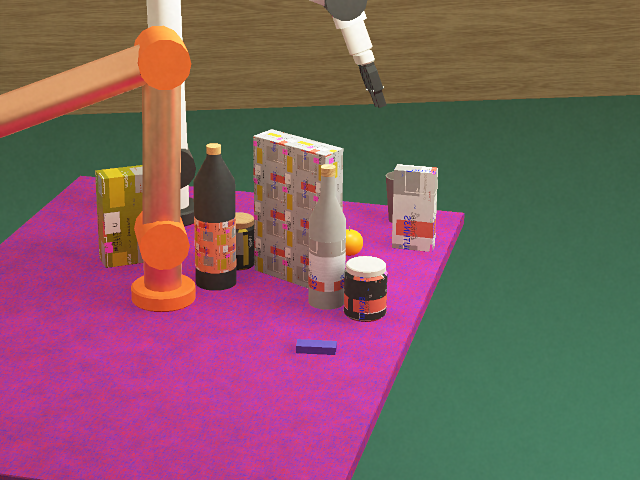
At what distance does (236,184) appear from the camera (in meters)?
5.94

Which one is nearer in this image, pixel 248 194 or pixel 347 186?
pixel 248 194

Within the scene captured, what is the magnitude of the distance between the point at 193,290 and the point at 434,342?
162.6 cm

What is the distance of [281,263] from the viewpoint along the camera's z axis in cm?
328.8

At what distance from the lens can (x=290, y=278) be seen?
3.28 metres

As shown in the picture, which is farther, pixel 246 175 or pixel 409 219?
pixel 246 175

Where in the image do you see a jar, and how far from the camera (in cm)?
(365, 289), 307.3 cm

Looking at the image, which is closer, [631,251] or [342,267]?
[342,267]

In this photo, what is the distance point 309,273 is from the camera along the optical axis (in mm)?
3160

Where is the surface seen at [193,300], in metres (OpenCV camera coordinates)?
(-0.264, 0.126, 3.181)

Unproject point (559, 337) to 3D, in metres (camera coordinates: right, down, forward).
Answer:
(0.740, 0.301, 4.705)

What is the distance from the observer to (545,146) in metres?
6.40

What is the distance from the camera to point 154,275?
3140 millimetres

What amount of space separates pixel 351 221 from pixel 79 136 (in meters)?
3.08

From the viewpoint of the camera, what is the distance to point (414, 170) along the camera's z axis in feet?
11.14

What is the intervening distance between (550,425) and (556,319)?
69.4cm

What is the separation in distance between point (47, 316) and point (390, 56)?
3.97 meters

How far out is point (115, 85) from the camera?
296.8cm
